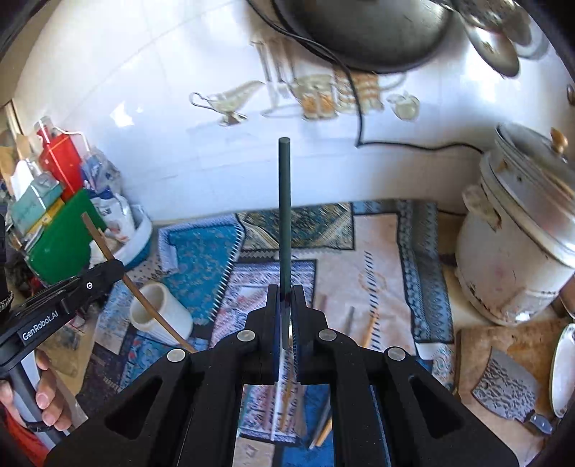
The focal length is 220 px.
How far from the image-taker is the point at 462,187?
31.7cm

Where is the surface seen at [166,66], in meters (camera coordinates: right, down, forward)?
(-0.197, -0.293, 0.257)

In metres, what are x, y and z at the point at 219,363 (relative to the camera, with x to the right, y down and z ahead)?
(-0.020, 0.041, 0.062)

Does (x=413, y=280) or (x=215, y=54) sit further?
(x=413, y=280)

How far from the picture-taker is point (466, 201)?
0.712ft

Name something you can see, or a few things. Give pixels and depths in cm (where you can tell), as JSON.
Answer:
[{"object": "brown stick", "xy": [143, 298], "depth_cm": 16.6}, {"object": "tiled wall", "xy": [143, 107], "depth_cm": 31.9}, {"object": "cleaver", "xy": [510, 387]}, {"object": "dark green chopstick", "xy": [283, 215]}, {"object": "wooden board", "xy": [510, 338]}, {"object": "white rice cooker", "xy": [510, 251]}]

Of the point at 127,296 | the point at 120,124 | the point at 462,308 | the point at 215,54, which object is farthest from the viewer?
the point at 127,296

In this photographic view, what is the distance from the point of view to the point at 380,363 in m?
0.06

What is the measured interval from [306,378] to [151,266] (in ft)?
1.80

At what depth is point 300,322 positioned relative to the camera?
0.09 m

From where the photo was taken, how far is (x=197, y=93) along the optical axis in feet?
0.97

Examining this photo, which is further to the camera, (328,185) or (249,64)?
(328,185)

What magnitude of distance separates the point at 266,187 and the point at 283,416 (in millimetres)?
400

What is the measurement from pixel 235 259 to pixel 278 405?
30.4 cm

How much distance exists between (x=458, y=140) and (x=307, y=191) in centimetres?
30.6

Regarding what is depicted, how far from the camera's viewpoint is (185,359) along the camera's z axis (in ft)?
0.21

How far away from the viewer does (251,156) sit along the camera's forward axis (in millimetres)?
382

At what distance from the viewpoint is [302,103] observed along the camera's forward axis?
29.4 cm
